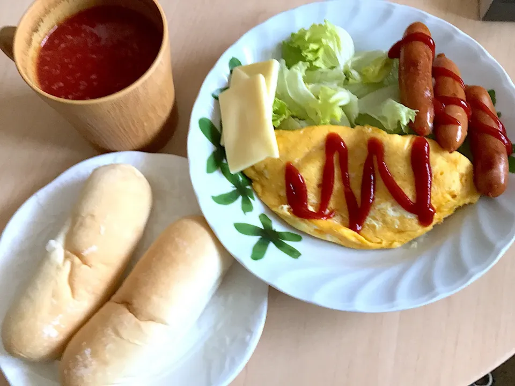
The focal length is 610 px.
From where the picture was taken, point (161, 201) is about 0.45 m away.
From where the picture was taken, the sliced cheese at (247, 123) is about 0.43 m away.
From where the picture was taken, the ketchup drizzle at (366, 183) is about 0.44 m away.
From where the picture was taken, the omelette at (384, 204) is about 0.44 m away.
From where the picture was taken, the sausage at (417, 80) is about 0.43 m away.
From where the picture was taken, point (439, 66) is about 0.45 m away.
